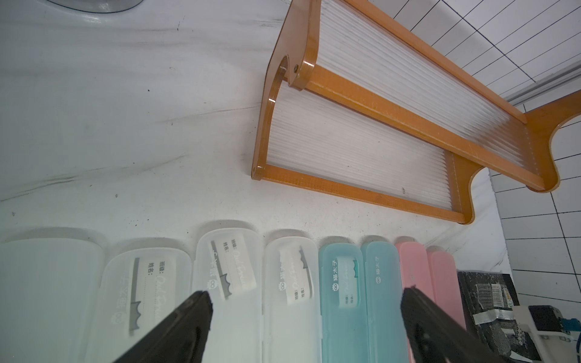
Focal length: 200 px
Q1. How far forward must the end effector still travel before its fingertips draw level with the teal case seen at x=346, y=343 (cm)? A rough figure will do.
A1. around 9 centimeters

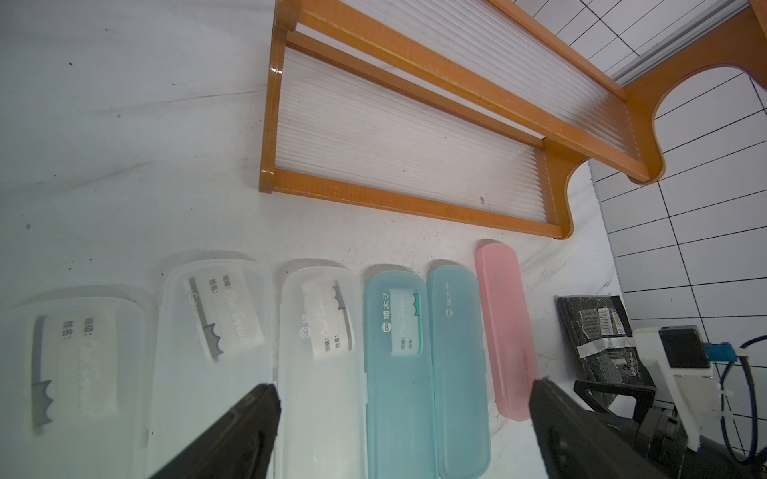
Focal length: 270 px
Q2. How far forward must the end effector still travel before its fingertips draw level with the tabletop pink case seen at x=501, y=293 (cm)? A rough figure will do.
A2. around 26 centimeters

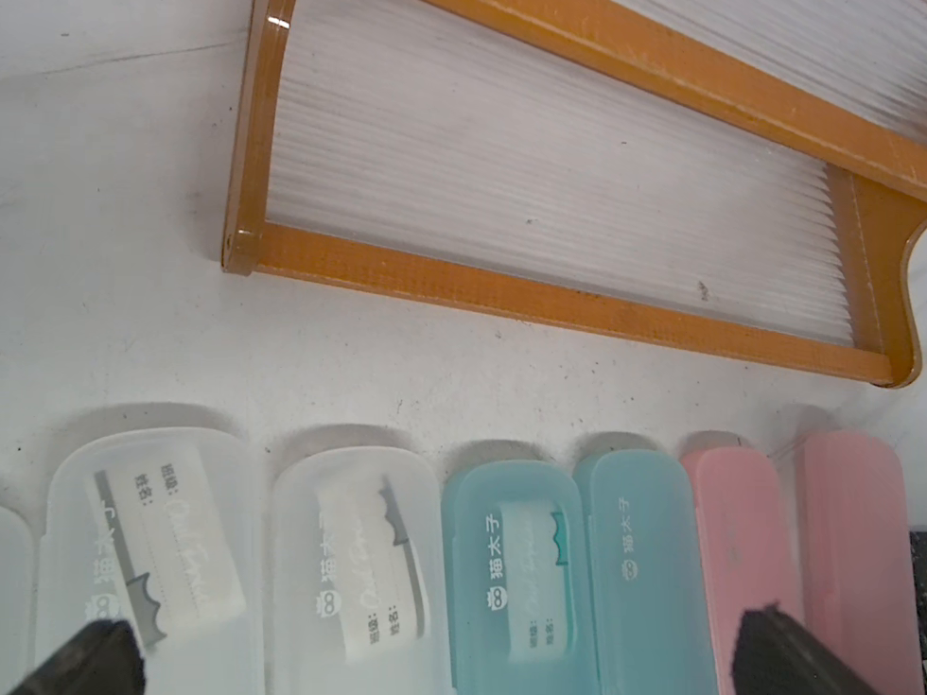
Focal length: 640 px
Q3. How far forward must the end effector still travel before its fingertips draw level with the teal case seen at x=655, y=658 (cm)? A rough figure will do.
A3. around 15 centimeters

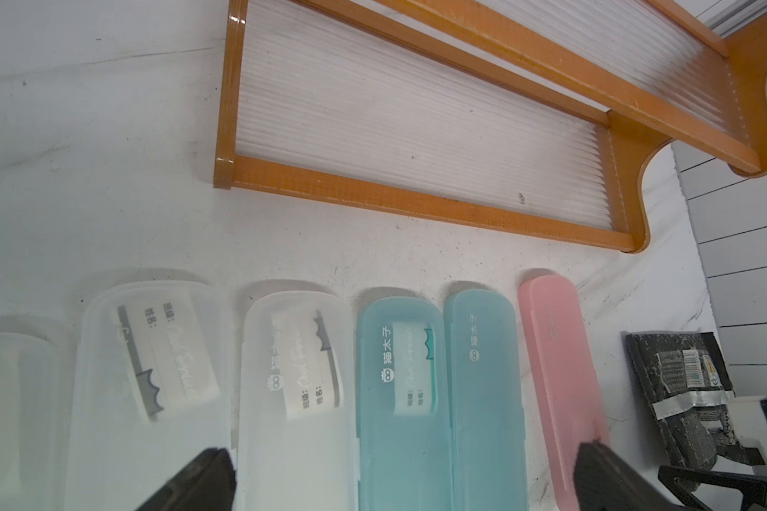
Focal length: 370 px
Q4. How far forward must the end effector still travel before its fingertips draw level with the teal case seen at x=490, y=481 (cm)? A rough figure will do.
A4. around 13 centimeters

